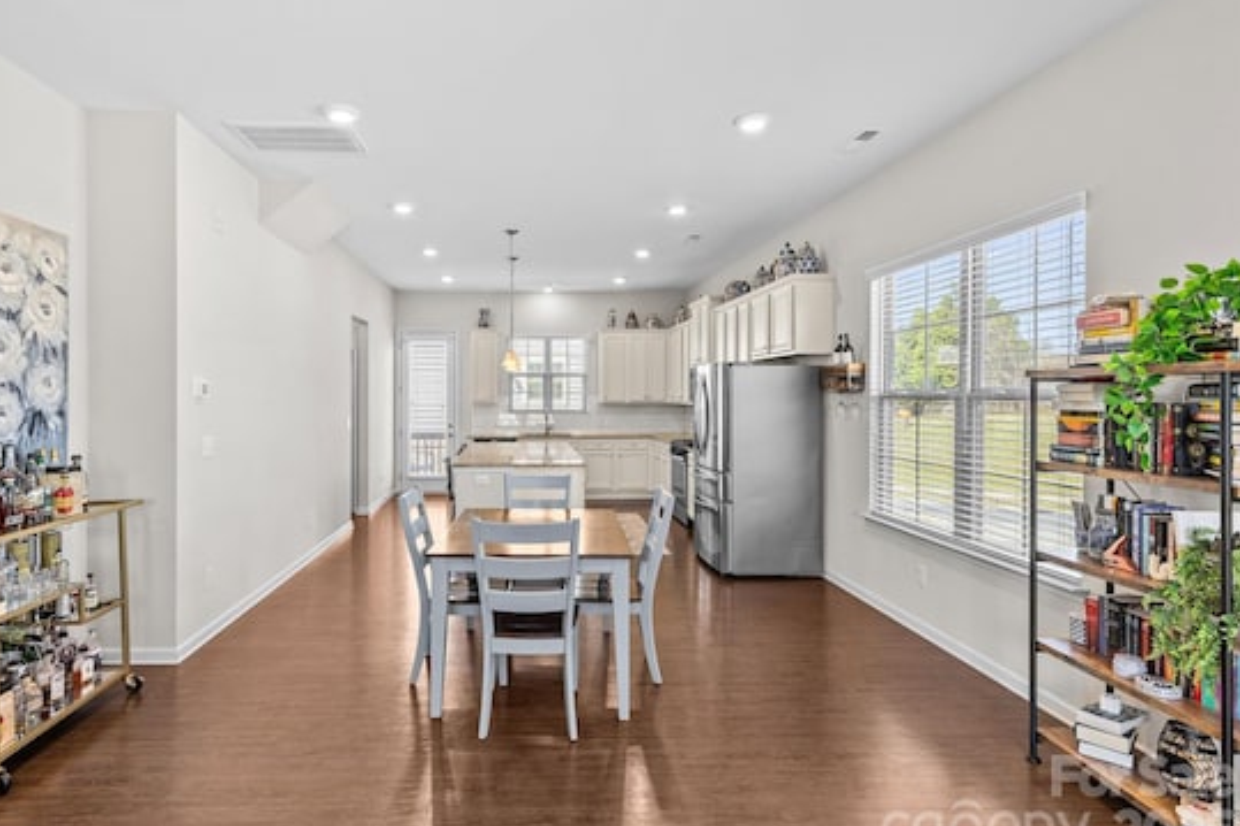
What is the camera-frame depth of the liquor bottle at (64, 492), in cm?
318.2
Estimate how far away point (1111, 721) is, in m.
2.520
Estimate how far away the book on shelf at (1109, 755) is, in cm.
250.8
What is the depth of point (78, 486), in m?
3.271
